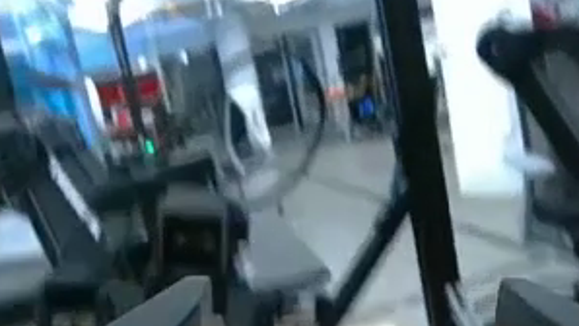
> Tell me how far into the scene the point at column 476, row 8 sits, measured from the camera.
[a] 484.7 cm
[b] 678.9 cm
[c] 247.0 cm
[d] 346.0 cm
[d]
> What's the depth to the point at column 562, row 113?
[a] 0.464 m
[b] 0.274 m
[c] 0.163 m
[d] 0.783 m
[d]
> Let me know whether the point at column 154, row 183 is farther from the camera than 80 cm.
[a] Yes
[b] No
[b]
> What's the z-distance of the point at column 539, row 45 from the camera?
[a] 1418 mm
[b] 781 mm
[b]
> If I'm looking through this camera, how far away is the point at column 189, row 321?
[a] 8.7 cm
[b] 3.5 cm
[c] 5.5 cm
[a]
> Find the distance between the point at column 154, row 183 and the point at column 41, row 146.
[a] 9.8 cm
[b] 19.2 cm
[b]
